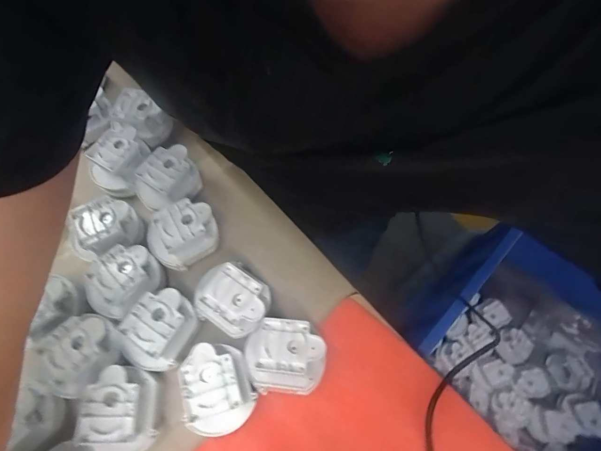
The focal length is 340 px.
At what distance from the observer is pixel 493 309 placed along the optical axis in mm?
764

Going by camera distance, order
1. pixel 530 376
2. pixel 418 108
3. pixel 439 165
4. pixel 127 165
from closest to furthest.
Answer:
pixel 418 108, pixel 439 165, pixel 127 165, pixel 530 376

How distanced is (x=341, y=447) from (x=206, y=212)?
9.43 inches

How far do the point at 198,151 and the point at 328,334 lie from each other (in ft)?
0.864

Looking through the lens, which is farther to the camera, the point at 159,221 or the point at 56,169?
the point at 159,221

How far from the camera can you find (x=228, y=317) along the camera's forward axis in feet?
0.958

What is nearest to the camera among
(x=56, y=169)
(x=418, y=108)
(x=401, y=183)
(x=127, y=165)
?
(x=56, y=169)

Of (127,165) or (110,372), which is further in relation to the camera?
(127,165)

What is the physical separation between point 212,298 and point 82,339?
0.375 feet

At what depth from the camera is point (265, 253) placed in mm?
368

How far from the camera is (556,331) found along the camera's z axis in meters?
0.793

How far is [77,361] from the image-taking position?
27.0 centimetres

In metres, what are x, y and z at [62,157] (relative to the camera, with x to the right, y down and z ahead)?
(-0.129, -0.036, 0.171)

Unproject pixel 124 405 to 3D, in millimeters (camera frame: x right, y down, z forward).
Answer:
(-142, 144, 259)

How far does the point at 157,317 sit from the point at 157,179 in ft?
0.461

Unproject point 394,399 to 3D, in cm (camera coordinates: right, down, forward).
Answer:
(8.0, 15.3, 30.8)

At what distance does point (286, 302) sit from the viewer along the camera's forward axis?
34.5 centimetres

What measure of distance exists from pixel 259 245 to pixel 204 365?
0.457 feet

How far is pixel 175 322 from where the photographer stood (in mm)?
286

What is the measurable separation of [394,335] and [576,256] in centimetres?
16.0

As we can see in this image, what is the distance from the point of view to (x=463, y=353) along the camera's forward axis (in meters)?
0.724

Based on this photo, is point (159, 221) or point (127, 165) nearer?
point (159, 221)

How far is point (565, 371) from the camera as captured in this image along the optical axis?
73.7cm
